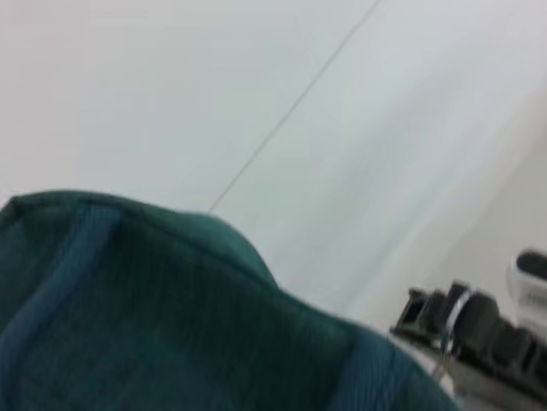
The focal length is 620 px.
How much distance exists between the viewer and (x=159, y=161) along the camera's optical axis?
58.5 cm

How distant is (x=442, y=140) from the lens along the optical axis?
1095 millimetres

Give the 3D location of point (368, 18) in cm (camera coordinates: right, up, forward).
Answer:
(10.7, 21.0, 70.3)

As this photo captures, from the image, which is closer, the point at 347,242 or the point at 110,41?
the point at 110,41

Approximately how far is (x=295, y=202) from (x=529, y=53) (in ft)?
2.106

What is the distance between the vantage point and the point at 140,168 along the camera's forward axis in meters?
0.573

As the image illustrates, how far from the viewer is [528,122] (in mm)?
1468

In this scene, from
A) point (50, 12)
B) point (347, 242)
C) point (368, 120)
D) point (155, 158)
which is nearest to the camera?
point (50, 12)

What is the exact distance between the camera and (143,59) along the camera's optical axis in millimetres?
502

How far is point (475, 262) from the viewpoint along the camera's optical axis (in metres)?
1.602

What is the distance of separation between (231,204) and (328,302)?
47.7 centimetres

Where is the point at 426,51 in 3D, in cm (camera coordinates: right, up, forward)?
(20.8, 21.0, 85.1)

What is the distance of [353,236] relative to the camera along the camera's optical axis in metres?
1.036

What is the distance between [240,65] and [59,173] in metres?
0.198

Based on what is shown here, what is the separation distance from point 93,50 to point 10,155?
0.326 ft

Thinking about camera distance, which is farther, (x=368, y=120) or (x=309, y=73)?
(x=368, y=120)

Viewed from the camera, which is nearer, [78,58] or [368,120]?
[78,58]

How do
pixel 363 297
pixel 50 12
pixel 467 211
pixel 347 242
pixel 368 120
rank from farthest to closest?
pixel 467 211
pixel 363 297
pixel 347 242
pixel 368 120
pixel 50 12

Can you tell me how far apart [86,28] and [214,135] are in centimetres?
19.7

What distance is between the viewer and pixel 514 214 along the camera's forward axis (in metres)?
1.618

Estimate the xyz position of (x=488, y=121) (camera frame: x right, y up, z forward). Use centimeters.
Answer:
(42.2, 16.5, 123.1)

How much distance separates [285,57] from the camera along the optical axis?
0.634 m

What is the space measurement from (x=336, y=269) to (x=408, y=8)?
468 mm
